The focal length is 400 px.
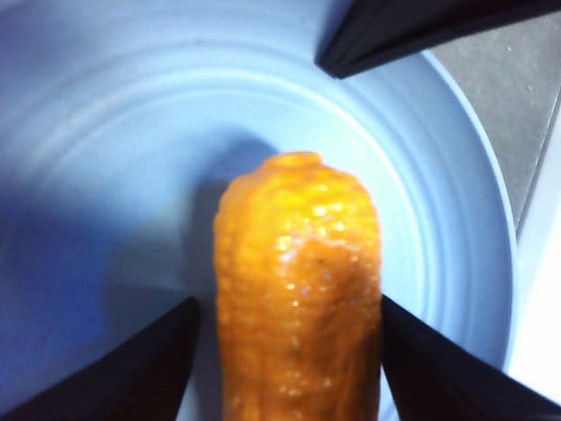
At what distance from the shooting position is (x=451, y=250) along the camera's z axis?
174mm

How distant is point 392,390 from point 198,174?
0.091 metres

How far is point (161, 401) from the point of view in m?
0.095

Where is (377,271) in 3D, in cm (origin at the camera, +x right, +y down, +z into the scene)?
(2.6, 1.6, 10.7)

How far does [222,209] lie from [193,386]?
0.210 ft

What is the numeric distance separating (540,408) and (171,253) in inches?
4.24

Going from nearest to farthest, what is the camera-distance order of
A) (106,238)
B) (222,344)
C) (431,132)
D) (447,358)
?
(447,358), (222,344), (106,238), (431,132)

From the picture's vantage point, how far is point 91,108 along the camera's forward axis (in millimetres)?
127

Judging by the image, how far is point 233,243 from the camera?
0.102m

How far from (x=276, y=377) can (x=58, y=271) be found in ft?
0.249

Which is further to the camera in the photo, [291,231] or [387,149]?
[387,149]

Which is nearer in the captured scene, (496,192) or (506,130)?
(496,192)

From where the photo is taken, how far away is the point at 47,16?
11.0cm

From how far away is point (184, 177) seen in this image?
0.141m

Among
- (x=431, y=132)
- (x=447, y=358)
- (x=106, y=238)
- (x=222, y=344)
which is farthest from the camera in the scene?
(x=431, y=132)

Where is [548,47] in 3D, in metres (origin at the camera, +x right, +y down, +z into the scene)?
(0.194, -0.118, 0.291)

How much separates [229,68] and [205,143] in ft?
0.091

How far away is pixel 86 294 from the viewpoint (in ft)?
0.419

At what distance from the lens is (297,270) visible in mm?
95

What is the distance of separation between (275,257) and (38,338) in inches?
3.15

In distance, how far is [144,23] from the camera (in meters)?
0.126

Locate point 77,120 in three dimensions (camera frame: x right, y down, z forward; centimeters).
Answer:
(-6.2, -2.8, 12.6)

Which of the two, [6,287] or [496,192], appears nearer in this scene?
[6,287]
